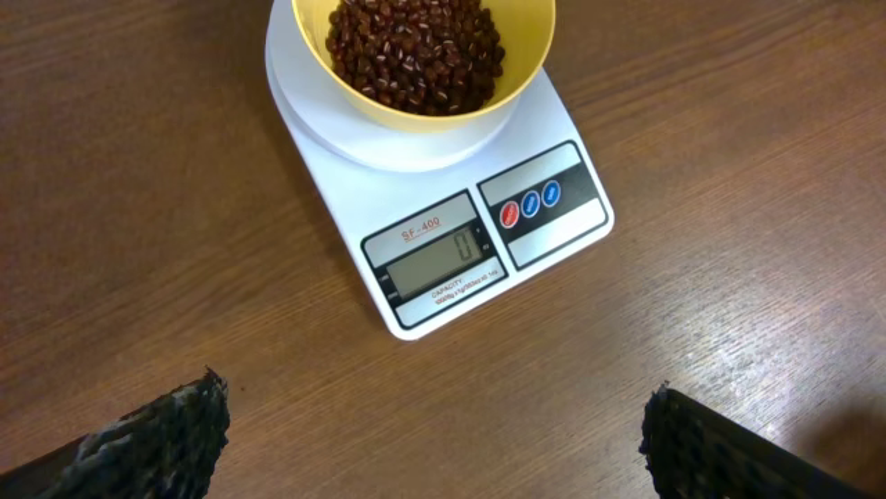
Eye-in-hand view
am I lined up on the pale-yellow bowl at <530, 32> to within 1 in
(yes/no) No
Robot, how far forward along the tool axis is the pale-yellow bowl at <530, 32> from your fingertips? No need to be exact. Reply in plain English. Looks like 7 in.
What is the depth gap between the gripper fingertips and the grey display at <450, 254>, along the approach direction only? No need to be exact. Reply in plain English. 6 in more.
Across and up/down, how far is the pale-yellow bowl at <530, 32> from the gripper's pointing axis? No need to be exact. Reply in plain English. The gripper should go 2 in to the right and 3 in up.
